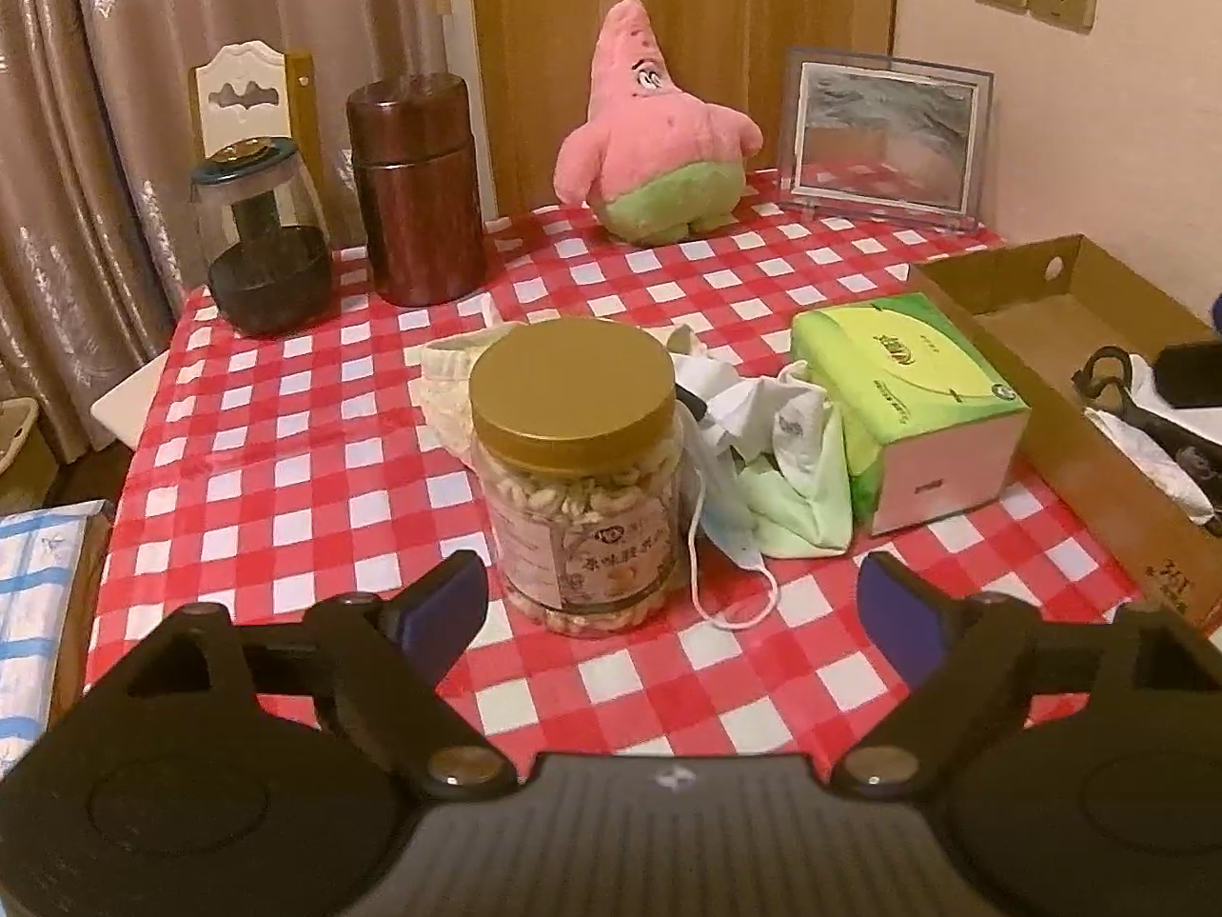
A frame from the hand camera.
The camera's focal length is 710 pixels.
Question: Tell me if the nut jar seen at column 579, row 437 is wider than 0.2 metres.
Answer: no

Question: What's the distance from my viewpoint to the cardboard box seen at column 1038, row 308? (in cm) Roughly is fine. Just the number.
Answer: 59

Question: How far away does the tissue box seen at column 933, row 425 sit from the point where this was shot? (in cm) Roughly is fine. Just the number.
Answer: 36

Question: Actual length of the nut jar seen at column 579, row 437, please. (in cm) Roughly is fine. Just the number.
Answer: 16

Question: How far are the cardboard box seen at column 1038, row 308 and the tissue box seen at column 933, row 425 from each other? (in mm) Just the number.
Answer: 323

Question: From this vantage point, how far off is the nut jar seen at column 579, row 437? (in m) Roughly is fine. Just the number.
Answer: 0.29

